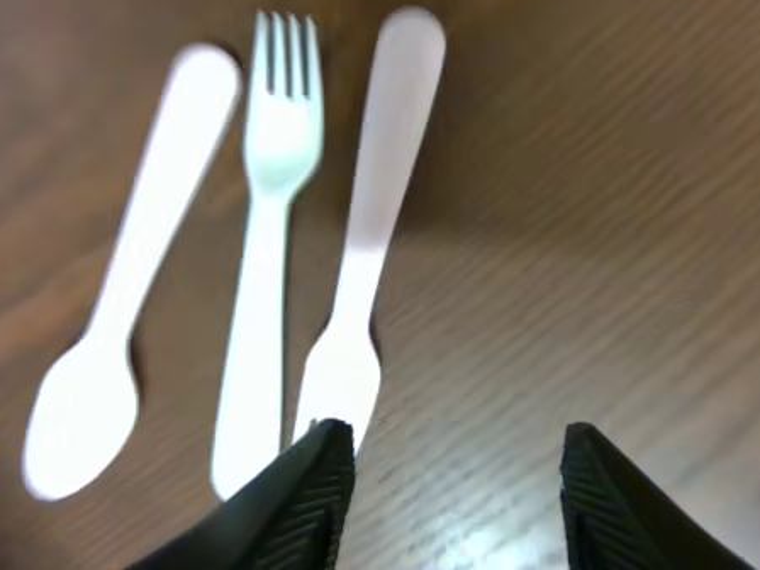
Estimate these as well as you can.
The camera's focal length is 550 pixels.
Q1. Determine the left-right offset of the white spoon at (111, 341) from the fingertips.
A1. left 12.1 cm

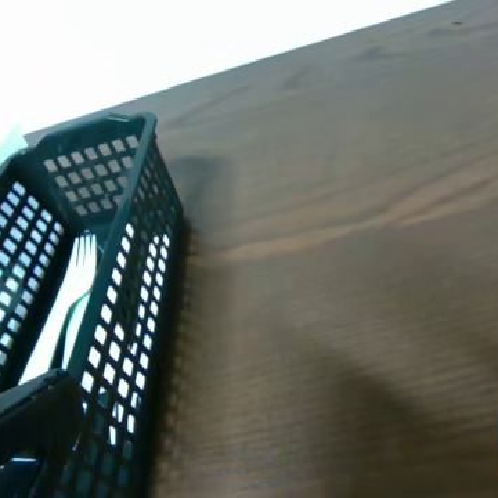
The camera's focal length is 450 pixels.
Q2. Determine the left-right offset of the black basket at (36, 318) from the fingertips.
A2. left 18.2 cm

